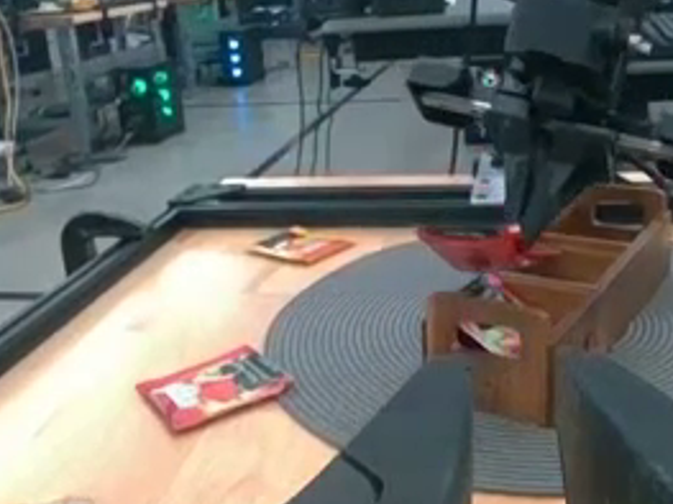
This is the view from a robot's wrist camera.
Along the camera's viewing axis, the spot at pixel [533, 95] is 0.45 m out.
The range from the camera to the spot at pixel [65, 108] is 4.93 m.
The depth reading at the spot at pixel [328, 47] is 1.31 m.
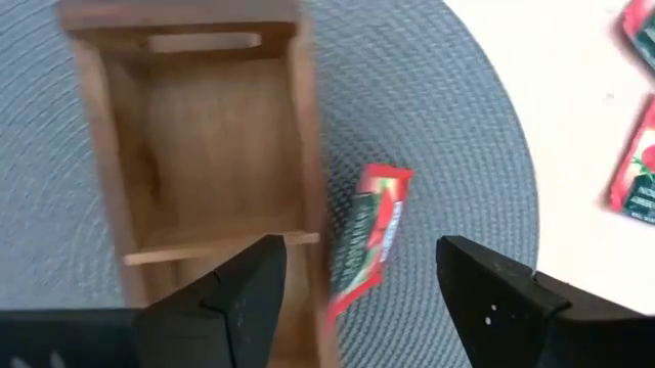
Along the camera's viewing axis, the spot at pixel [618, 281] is 0.22 m out.
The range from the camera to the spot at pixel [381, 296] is 0.19 m.
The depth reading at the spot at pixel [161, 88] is 0.15 m.
